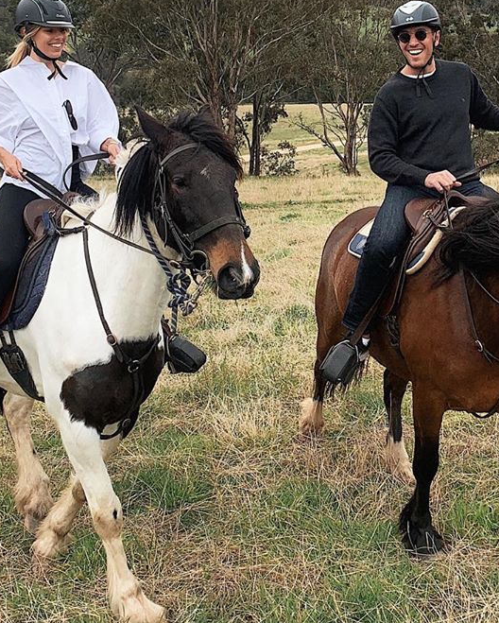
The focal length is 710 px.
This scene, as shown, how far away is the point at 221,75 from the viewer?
27642 millimetres

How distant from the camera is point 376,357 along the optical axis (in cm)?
518

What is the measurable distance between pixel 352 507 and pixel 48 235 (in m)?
2.58

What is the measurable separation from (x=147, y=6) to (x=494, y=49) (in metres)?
16.6

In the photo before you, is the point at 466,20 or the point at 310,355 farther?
the point at 466,20

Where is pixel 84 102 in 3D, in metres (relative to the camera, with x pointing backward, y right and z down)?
(-4.32, -1.04, -1.31)

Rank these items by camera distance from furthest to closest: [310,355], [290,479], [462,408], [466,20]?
[466,20] → [310,355] → [290,479] → [462,408]

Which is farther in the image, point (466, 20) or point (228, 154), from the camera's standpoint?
point (466, 20)

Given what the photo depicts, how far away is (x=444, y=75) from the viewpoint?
14.7 ft

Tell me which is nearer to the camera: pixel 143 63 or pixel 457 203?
pixel 457 203

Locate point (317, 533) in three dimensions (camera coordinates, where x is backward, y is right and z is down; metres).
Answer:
(-4.53, 0.40, 1.29)

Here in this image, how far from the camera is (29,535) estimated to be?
482 centimetres

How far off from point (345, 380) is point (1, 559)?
2.36m

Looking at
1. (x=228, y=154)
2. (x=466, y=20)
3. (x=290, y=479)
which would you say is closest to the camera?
(x=228, y=154)

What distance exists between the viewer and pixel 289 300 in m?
9.79

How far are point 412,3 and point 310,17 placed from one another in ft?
80.8

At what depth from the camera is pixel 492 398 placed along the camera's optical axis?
12.9 feet

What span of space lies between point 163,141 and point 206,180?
35 centimetres

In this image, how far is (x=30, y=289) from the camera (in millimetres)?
4090

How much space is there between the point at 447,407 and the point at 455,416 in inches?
82.0

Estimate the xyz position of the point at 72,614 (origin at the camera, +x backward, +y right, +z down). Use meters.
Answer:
(-3.98, -0.91, 1.52)

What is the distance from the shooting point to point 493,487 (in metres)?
4.91

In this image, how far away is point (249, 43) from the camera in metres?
26.7
